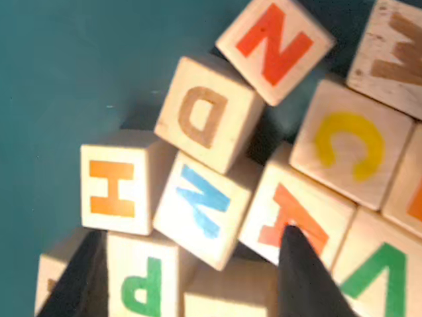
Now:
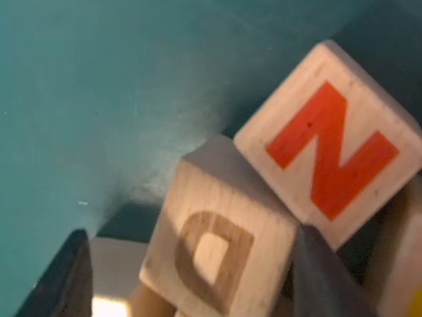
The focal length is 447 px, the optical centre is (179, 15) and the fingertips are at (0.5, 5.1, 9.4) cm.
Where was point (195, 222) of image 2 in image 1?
[191, 94]
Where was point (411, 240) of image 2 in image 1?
[318, 94]
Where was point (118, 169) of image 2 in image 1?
[134, 82]
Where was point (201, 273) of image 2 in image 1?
[194, 125]
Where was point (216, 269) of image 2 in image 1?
[204, 121]
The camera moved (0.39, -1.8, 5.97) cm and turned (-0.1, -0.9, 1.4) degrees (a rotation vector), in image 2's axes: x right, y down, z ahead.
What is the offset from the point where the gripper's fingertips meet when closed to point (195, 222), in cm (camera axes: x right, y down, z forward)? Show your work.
Match in image 1: (191, 94)
Lens distortion: small
Without the rotation = (191, 94) rotated by (0.1, 0.9, -1.4) degrees = (200, 93)
Disparity in y = 93 - 222 = -129 px
Pixels from centre = 93 - 15 = 78 px
Depth = (focal length * move down - pixels from centre * move ahead) / disparity = (447 * (-1.8) - 78 * 5.97) / (-129) = (-804.6 - 465.66) / (-129) = -1270.26 / (-129) = 9.8 cm
Right of the camera: about 0.4 cm
Down from the camera: about 4.3 cm
Offset = (right, down, depth) - fingertips = (0.4, 4.3, 9.8) - (0.5, 5.1, 9.4) = (-0.1, -0.8, 0.4) cm
Would the fingertips close on that exact spot? maybe
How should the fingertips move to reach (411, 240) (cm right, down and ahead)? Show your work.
Match in image 1: (318, 94)
Lens distortion: small
Without the rotation = (318, 94) rotated by (0.1, 0.9, -1.4) degrees = (328, 90)
Disparity in y = 90 - 240 = -150 px
Pixels from centre = 90 - 15 = 75 px
Depth = (focal length * move down - pixels from centre * move ahead) / disparity = (447 * (-1.8) - 75 * 5.97) / (-150) = (-804.6 - 447.75) / (-150) = -1252.35 / (-150) = 8.3 cm
Right of the camera: about 4.3 cm
Down from the camera: about 3.9 cm
Offset = (right, down, depth) - fingertips = (4.3, 3.9, 8.3) - (0.5, 5.1, 9.4) = (3.8, -1.2, -1.1) cm
Would the fingertips close on that exact spot? maybe
